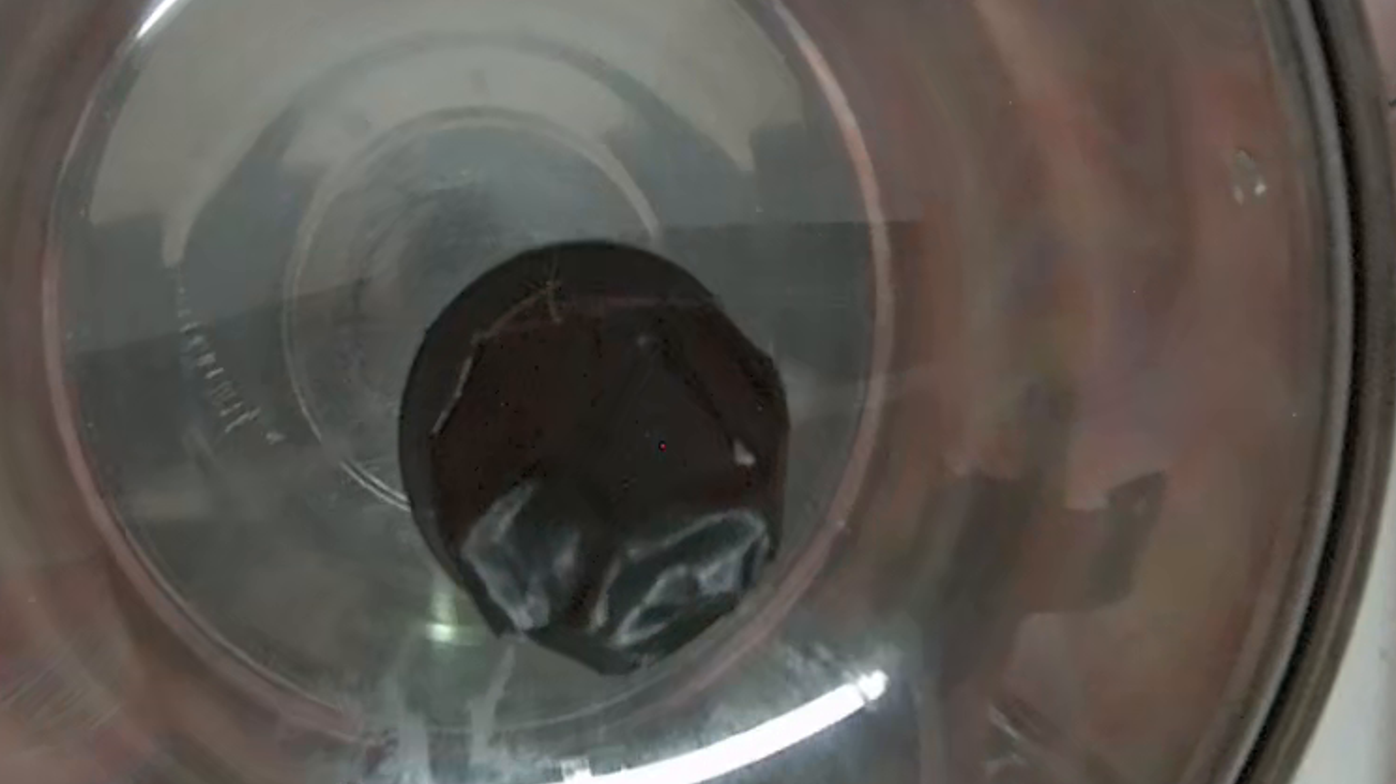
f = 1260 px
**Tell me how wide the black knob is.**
Approx. 4.0 cm

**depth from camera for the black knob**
Approx. 12.9 cm

